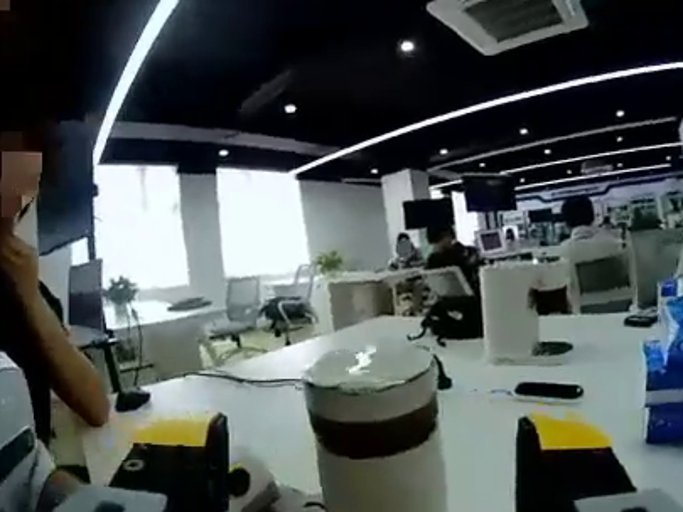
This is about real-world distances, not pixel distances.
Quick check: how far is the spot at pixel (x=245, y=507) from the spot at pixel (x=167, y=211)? It comes to 517.0 centimetres.
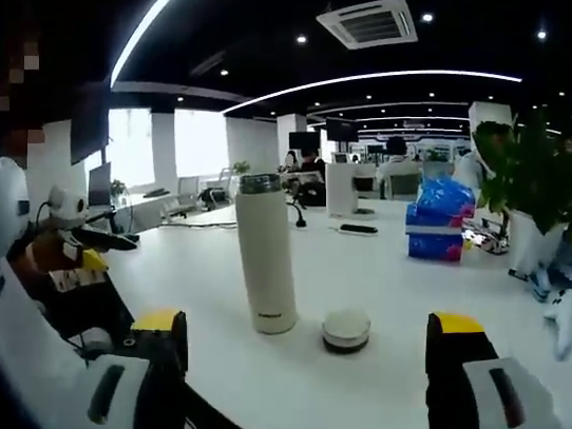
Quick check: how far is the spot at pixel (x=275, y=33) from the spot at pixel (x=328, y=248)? It comes to 339.7 centimetres.
